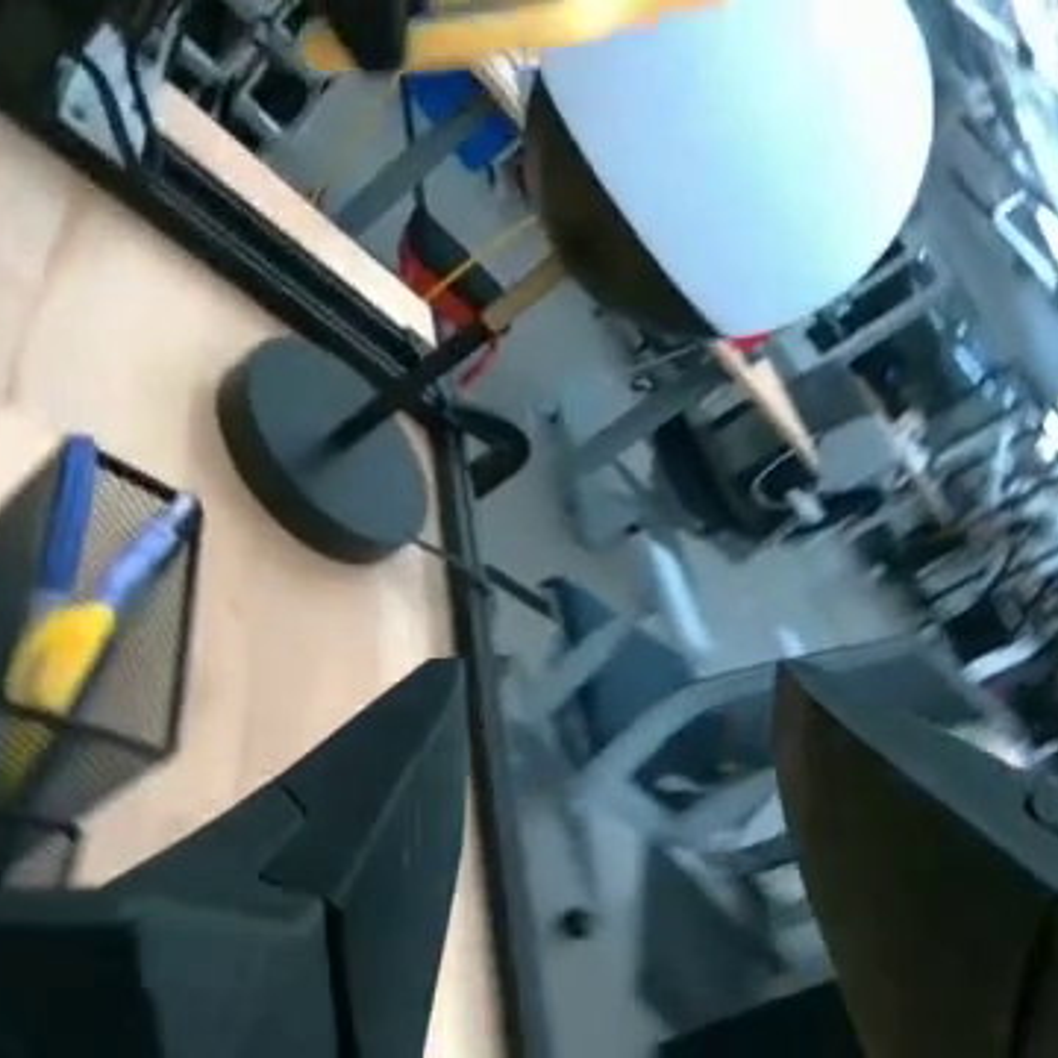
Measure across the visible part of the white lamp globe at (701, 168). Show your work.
Physical size: about 18.4 cm
Opposite edges: (533, 168), (924, 168)
Apparent size = 924 - 533 = 391 px
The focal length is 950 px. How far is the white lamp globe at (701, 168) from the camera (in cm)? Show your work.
Depth = focal length * physical size / apparent size = 950 * 18.4 / 391 = 44.7 cm
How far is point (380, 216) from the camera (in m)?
2.670
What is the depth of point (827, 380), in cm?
349.7
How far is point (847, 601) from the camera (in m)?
4.964
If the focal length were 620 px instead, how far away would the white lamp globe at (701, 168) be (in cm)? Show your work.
Depth = focal length * physical size / apparent size = 620 * 18.4 / 391 = 29.2 cm
